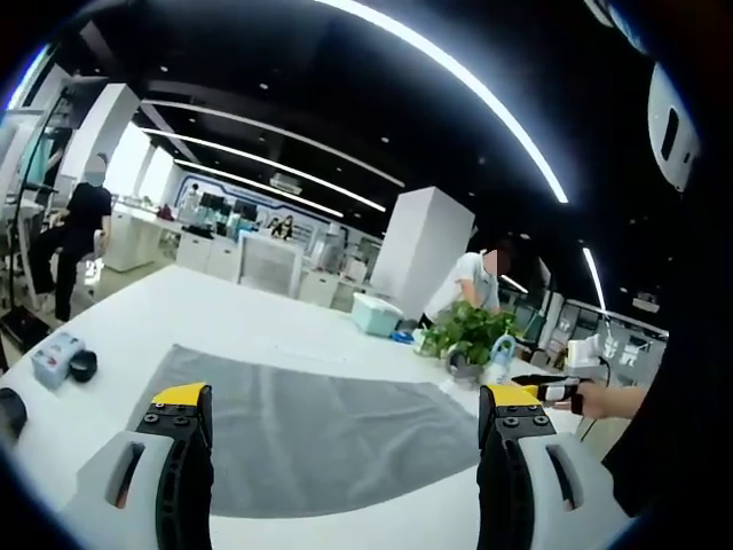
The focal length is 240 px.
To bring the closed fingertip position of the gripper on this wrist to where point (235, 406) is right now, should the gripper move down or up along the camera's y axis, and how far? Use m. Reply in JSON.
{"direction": "down", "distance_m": 0.147}

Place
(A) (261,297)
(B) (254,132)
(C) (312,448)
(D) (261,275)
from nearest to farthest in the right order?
(C) (312,448)
(A) (261,297)
(D) (261,275)
(B) (254,132)

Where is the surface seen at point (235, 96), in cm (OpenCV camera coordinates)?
(-173.9, -265.7, 249.7)

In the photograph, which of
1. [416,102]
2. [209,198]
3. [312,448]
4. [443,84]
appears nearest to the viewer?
[312,448]

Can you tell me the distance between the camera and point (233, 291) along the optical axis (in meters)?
0.906

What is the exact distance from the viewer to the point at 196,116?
121.88 inches

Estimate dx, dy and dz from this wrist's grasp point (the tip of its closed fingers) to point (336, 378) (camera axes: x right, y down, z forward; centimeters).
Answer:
(-3.9, 18.4, 40.8)

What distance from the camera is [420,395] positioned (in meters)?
0.567

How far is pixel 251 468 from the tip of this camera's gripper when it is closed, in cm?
22.6

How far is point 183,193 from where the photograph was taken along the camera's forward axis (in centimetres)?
488.1

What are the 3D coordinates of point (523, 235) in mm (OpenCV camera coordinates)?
(3223, -808, 3728)

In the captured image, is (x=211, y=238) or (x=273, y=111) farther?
(x=273, y=111)

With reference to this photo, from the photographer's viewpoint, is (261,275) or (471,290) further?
(471,290)

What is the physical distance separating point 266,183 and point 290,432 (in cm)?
615.4

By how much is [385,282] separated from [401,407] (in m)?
3.475

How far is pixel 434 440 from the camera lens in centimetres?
37.1

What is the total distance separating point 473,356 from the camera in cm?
79.2

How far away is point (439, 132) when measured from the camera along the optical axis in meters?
2.386

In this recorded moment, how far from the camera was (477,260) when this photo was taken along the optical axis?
1743 mm

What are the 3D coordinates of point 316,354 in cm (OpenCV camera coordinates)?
(-10.2, 20.8, 63.5)

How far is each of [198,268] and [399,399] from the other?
259.4cm

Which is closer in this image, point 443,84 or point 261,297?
point 261,297

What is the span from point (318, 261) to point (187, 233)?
2.068m

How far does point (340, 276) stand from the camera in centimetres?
332.6

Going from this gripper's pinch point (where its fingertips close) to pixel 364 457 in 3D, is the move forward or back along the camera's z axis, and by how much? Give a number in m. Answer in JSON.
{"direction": "forward", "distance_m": 0.166}

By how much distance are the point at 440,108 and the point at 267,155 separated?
3.852 meters

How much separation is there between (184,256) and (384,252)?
10.453 ft
